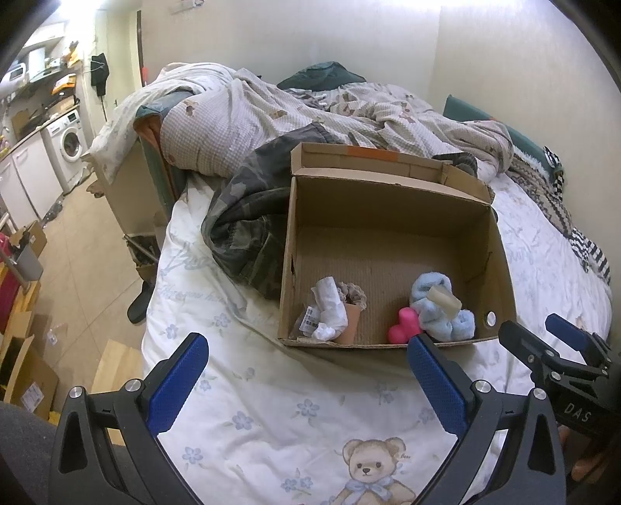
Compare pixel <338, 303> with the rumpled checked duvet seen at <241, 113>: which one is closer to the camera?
pixel <338, 303>
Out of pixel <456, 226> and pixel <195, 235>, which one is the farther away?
pixel <195, 235>
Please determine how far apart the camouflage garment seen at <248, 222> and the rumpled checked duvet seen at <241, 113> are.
344 mm
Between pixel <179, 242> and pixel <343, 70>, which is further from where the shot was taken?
pixel <343, 70>
